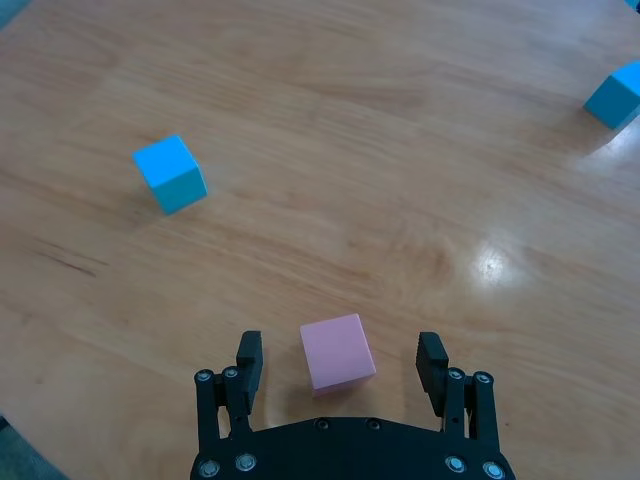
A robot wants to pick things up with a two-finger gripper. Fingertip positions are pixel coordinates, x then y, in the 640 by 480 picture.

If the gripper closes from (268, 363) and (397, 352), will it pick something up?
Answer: Yes

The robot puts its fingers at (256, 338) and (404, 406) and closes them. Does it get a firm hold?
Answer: Yes

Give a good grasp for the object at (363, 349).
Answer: [[284, 370], [381, 347]]

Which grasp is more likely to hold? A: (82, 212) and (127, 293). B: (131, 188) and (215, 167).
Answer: B

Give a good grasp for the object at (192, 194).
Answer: [[136, 202], [212, 165]]

